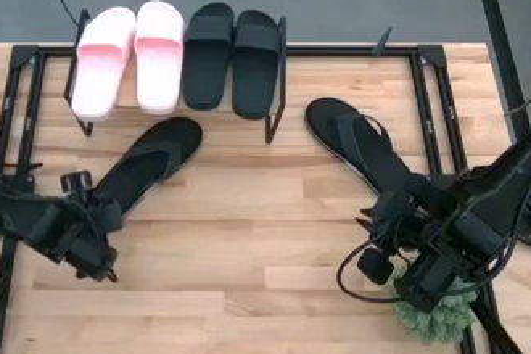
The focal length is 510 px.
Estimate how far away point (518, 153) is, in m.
0.813
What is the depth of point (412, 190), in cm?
82.4
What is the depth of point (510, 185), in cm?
66.7
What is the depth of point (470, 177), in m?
0.894
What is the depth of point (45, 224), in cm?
74.1
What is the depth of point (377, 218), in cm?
76.6
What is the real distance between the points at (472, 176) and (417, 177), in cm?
13.8
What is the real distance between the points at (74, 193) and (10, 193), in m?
0.199
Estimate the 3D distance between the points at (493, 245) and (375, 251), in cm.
18.1
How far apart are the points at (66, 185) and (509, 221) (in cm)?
69.6
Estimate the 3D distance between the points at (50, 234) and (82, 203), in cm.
17.4
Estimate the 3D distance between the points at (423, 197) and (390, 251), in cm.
10.6
